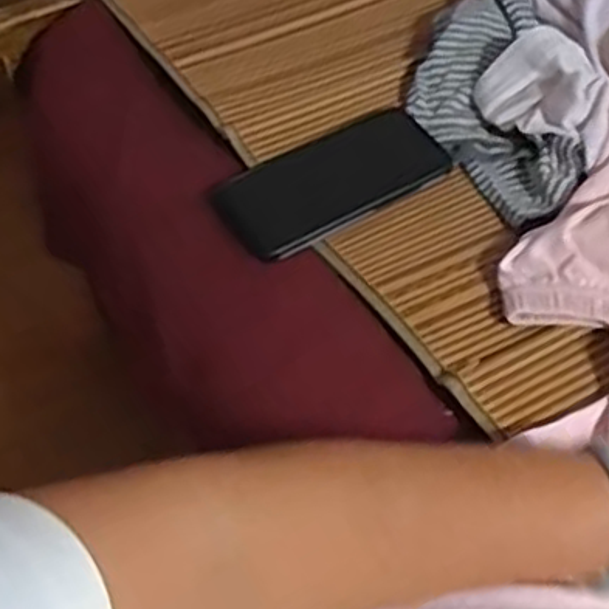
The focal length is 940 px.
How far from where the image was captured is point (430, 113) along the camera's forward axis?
0.710 m

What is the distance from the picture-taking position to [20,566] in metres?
0.296

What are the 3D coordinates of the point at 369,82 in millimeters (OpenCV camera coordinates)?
(52, -173, 750)

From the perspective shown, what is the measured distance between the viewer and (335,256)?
24.97 inches

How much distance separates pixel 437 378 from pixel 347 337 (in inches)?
2.58

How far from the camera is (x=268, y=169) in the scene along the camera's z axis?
68.3 centimetres

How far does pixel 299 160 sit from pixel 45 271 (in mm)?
494

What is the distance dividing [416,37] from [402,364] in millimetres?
342

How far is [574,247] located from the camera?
58.8 centimetres

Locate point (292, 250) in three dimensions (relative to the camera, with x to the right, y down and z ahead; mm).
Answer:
(-7, -36, 642)

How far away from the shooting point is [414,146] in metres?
0.691

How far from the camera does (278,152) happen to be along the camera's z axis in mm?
709

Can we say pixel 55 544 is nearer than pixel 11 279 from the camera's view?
Yes

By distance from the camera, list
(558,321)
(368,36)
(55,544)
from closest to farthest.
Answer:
(55,544)
(558,321)
(368,36)

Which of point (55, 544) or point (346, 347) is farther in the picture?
point (346, 347)

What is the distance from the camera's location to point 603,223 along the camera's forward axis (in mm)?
592

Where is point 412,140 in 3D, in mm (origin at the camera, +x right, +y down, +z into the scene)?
(80, -119, 695)

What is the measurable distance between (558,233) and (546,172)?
7.9 cm

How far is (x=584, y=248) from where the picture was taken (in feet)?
1.931

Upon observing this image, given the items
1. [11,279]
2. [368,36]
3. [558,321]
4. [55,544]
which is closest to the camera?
[55,544]

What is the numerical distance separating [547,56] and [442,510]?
0.414m
